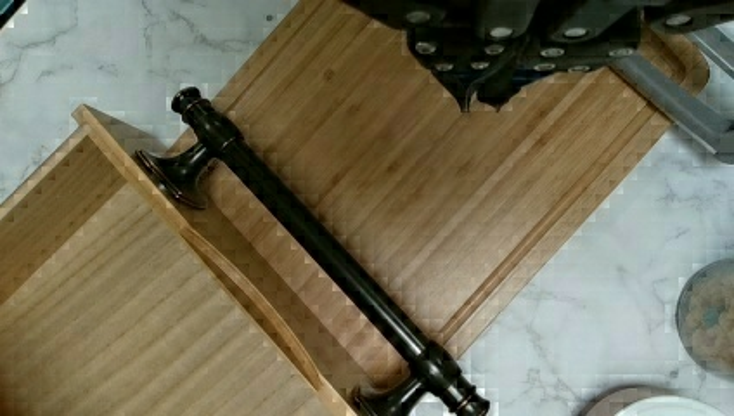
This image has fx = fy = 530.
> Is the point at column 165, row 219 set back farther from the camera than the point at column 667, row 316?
no
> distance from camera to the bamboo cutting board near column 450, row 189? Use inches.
17.1 inches
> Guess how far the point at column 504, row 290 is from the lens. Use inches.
16.6 inches
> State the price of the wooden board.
Can't tell from the photo.
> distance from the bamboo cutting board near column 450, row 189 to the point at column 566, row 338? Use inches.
5.9 inches
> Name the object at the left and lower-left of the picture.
A wooden box or drawer.
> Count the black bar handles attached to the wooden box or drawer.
There is one black bar handle.
